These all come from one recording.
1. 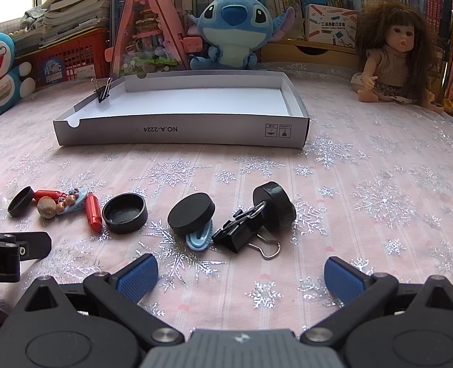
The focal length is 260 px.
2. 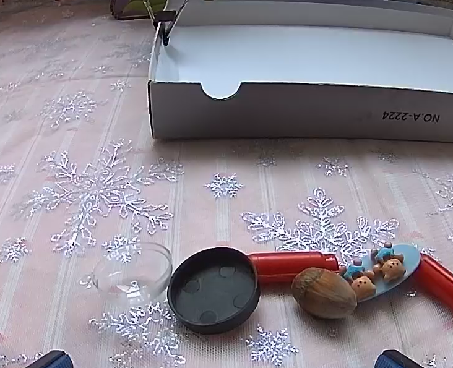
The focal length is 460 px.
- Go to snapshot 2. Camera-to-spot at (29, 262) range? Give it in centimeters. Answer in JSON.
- {"answer_cm": 18.4}
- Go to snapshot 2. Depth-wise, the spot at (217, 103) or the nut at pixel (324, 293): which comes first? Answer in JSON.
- {"answer": "nut at pixel (324, 293)"}
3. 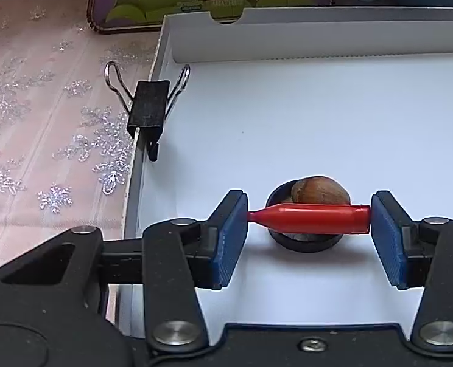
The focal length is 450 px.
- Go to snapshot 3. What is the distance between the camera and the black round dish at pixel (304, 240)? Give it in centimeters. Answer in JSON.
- {"answer_cm": 17.5}
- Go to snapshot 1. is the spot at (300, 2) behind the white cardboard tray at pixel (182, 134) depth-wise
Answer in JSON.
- {"answer": true}
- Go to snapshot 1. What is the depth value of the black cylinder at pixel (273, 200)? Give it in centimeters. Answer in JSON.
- {"answer_cm": 16.3}
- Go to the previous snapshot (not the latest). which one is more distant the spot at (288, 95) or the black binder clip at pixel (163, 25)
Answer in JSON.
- {"answer": "black binder clip at pixel (163, 25)"}
